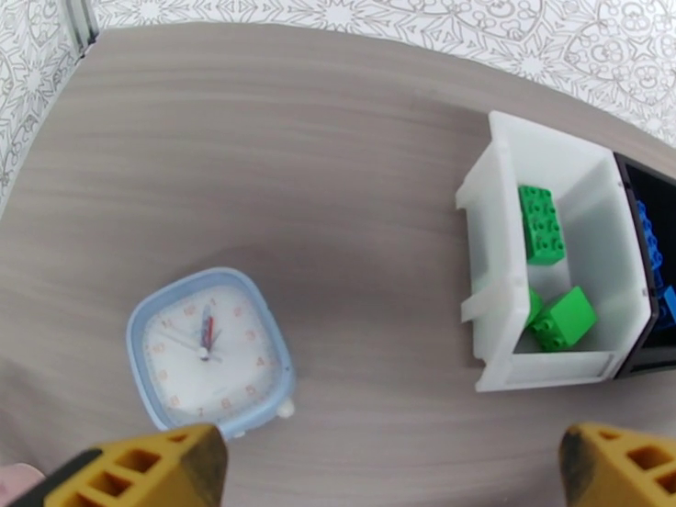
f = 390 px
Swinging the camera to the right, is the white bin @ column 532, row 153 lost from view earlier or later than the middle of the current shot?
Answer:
later
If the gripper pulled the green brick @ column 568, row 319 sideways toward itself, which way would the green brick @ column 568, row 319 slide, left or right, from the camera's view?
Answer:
left
